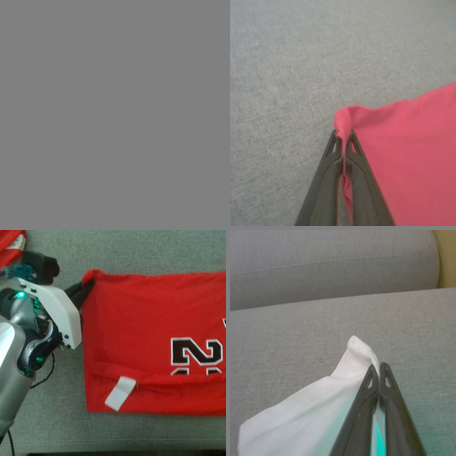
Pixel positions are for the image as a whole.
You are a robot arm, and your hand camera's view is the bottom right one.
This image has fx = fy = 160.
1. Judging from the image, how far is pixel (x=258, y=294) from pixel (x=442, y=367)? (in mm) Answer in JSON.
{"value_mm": 422}
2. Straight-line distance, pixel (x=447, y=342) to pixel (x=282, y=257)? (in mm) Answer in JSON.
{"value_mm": 376}
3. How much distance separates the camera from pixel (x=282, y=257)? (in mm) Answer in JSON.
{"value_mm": 376}
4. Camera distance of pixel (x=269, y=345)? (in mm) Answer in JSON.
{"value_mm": 201}
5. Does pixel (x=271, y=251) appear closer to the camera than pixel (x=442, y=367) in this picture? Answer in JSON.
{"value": false}
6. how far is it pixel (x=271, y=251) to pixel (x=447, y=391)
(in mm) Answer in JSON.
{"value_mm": 436}
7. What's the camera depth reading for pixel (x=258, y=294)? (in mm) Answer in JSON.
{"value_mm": 412}
